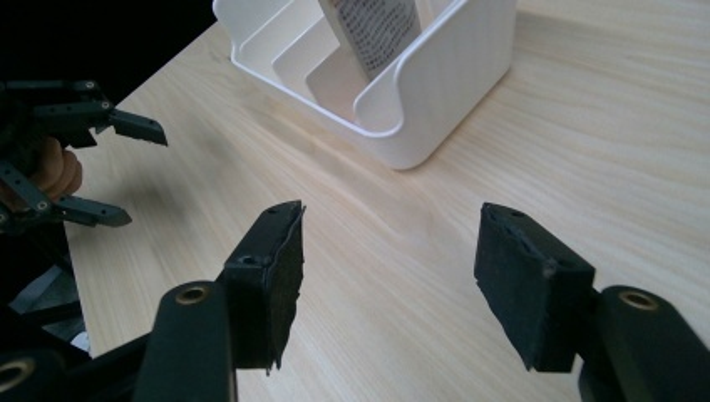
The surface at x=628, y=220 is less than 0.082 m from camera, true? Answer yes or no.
No

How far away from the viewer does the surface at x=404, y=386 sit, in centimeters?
19 cm

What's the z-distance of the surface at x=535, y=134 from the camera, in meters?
0.24 m

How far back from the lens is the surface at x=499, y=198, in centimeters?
22 cm

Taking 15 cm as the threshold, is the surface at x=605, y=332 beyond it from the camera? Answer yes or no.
No

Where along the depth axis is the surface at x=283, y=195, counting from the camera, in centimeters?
30 cm

